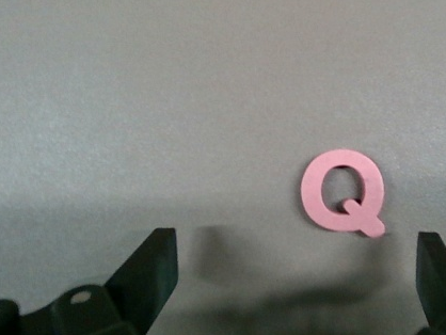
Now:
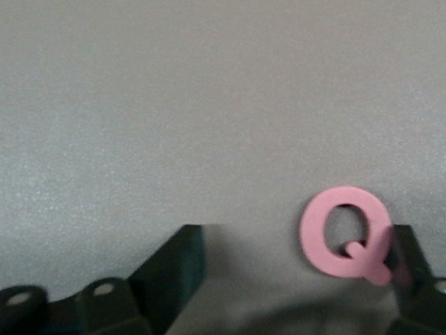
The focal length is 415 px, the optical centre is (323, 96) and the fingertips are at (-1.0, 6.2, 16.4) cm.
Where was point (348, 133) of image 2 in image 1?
[345, 99]
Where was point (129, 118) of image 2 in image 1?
[142, 73]
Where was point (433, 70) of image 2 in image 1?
[430, 46]
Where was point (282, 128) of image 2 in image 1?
[284, 91]
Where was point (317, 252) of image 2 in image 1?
[316, 210]
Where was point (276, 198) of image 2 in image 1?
[275, 154]
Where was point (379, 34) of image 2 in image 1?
[381, 8]
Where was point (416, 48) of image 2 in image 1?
[416, 24]
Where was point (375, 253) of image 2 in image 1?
[369, 209]
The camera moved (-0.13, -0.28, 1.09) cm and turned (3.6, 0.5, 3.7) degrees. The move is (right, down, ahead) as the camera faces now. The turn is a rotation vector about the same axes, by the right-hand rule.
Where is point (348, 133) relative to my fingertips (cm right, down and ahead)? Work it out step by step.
Match in image 1: (345, 99)
Lens distortion: small
Corrected for the turn = (345, 99) rotated by (-3.6, -0.5, -3.7) degrees = (342, 124)
Shift in y = 124 - 133 = -9 px, too small to triangulate
Estimated depth ≈ 16.5 cm
Right of the camera = (x - centre x) · depth / focal length = (348 - 323) · 16.5 / 415 = 1.0 cm
Down from the camera = (y - centre y) · depth / focal length = (133 - 96) · 16.5 / 415 = 1.5 cm
From the fingertips = (right, down, depth) - fingertips = (1.0, 1.5, 16.5) - (-1.0, 6.2, 16.4) = (2.0, -4.7, 0.1) cm
Is that point where the fingertips would close? no
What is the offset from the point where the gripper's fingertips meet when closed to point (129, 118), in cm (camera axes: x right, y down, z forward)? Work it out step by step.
Match in image 1: (142, 73)
Lens distortion: small
Corrected for the turn = (142, 73) rotated by (-3.6, -0.5, -3.7) degrees = (138, 111)
Shift in x = 138 - 129 = 9 px, too small to triangulate
Estimated depth ≈ 16.1 cm
Right of the camera = (x - centre x) · depth / focal length = (129 - 323) · 16.1 / 415 = -7.5 cm
Down from the camera = (y - centre y) · depth / focal length = (118 - 96) · 16.1 / 415 = 0.9 cm
From the fingertips = (right, down, depth) - fingertips = (-7.5, 0.9, 16.1) - (-1.0, 6.2, 16.4) = (-6.5, -5.3, -0.3) cm
Is that point where the fingertips would close? no
